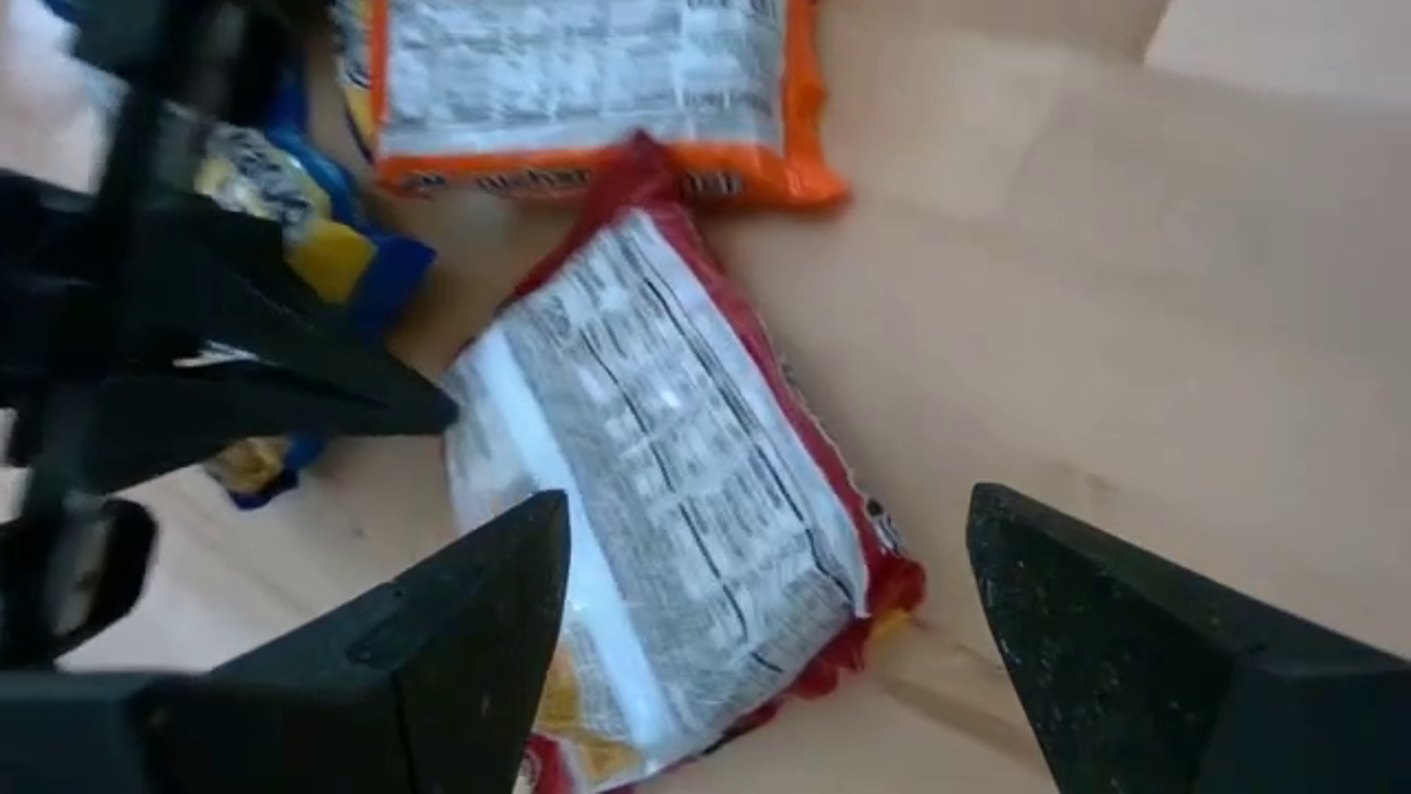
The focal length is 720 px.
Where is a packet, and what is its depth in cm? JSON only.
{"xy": [741, 572], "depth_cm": 15.7}
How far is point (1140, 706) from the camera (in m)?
0.071
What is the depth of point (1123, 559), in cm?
7.5
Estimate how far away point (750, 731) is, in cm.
17.4
